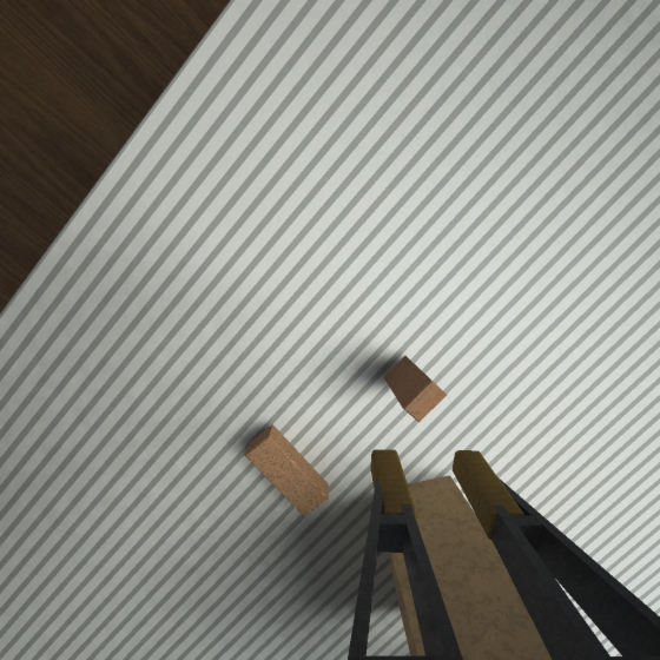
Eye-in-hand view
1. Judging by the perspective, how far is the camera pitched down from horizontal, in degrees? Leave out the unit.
79
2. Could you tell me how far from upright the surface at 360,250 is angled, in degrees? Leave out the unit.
90
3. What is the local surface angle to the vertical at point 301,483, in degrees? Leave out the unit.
90
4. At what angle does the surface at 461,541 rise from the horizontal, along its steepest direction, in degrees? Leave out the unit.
90
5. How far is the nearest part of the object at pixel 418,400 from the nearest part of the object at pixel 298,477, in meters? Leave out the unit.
0.085
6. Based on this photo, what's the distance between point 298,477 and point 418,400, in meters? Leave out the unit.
0.107
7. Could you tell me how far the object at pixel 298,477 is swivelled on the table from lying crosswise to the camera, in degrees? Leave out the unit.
51
